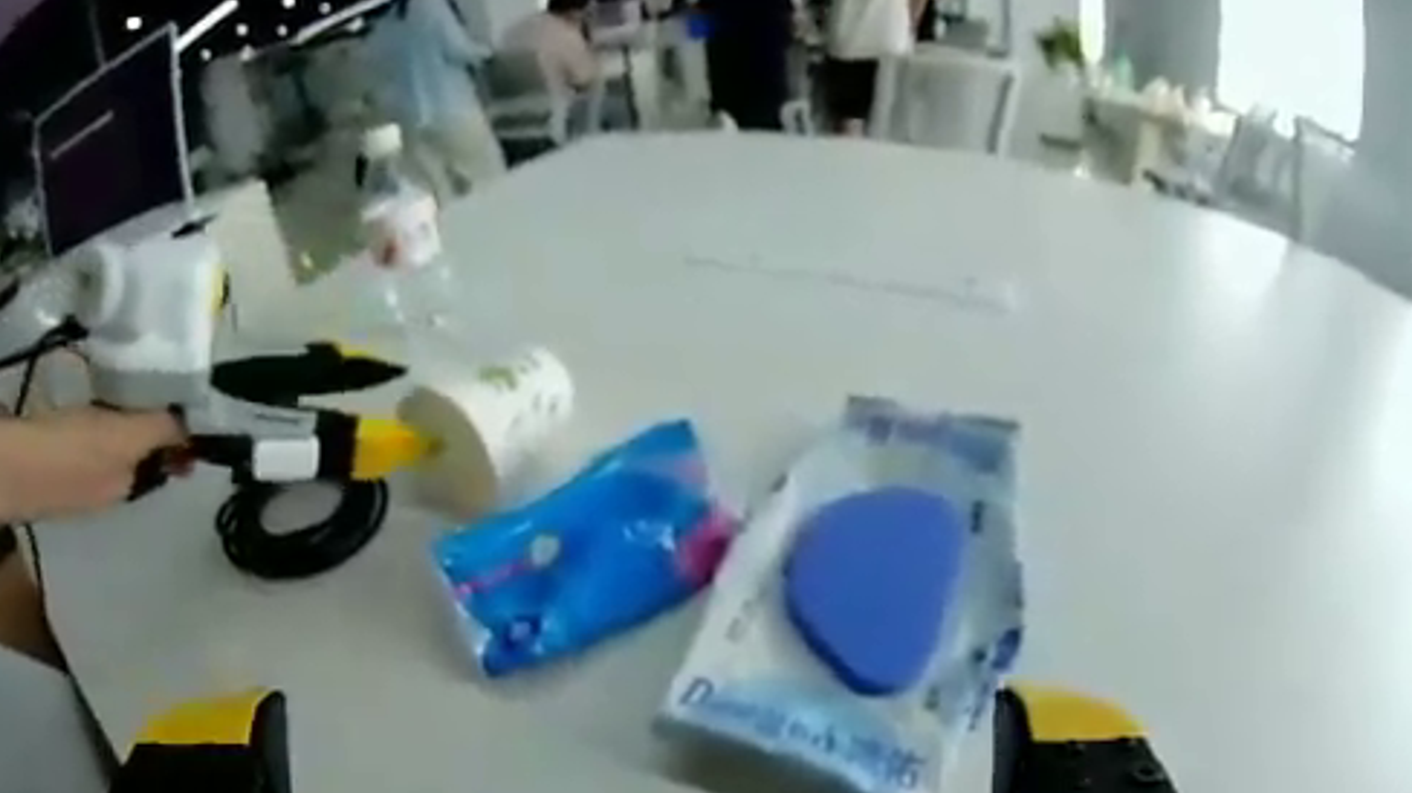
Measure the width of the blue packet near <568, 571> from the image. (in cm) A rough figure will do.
about 6 centimeters

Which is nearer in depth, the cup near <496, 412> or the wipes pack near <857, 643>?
the wipes pack

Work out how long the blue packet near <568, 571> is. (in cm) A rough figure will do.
about 12 centimeters

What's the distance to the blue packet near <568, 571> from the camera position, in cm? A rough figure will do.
about 25 centimeters

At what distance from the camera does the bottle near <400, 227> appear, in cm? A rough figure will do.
about 44 centimeters

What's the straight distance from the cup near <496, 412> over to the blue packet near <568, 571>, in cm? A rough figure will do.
about 9 centimeters

